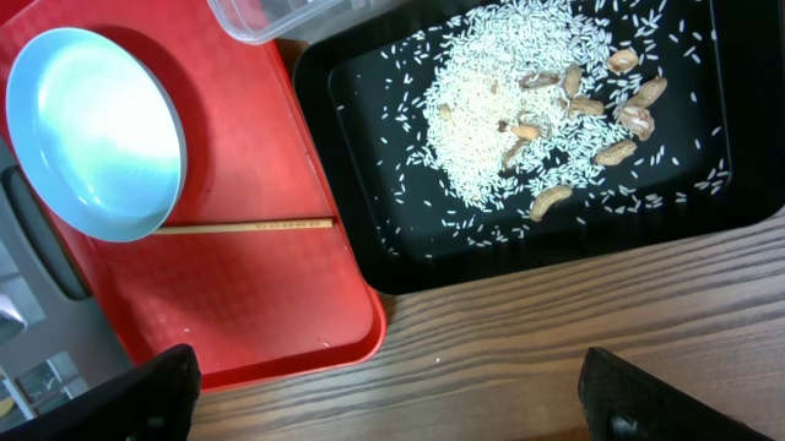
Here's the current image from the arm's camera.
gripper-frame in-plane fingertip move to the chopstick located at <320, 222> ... 5.9 cm left / 7.1 cm down
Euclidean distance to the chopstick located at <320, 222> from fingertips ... 25.1 cm
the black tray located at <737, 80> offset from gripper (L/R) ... 20.7 cm right
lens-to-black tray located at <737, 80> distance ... 23.6 cm
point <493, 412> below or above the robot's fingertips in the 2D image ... below
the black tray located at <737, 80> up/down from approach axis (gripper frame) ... 4.9 cm up
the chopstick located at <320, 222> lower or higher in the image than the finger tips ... higher
